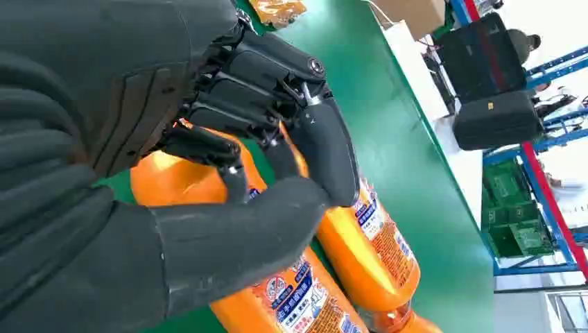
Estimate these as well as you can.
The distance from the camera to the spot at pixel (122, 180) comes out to 20.2cm.
